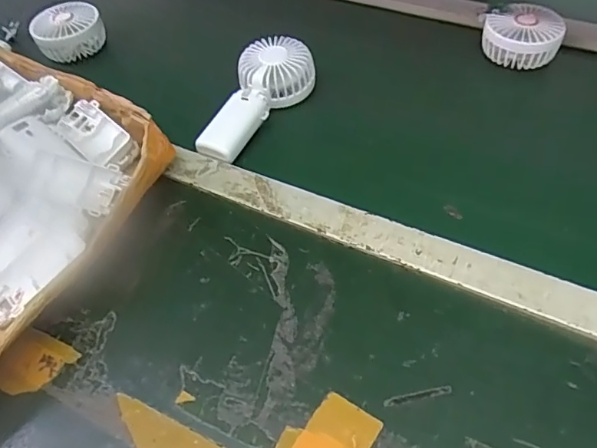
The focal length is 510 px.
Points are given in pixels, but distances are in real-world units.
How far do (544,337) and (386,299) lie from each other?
0.407ft

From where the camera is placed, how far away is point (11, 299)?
16.82 inches

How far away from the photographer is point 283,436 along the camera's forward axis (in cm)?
36.2

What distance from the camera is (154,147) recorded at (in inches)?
18.70

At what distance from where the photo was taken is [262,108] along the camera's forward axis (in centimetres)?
55.8

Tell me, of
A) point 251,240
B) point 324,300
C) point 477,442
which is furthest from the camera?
point 251,240

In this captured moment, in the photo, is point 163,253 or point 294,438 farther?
point 163,253

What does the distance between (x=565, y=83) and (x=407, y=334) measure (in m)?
0.39

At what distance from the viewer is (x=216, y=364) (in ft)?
1.30

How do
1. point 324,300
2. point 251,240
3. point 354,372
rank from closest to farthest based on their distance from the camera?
point 354,372 → point 324,300 → point 251,240

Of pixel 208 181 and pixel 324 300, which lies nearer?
pixel 324 300

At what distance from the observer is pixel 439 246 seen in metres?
0.45

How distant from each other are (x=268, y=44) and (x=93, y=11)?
0.27m

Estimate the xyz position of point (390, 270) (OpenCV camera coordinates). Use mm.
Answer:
(79, 40, 441)

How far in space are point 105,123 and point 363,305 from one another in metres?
0.32

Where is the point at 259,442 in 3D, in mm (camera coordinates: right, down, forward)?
(-27, 154, 361)

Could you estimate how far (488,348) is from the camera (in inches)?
15.55

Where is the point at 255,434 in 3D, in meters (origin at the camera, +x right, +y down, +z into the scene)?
(-0.031, 0.150, 0.364)

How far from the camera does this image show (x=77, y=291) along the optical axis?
43.0cm

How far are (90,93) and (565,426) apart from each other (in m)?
0.52

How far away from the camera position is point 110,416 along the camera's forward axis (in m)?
0.38

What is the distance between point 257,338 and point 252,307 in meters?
0.03

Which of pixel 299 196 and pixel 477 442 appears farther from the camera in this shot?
pixel 299 196
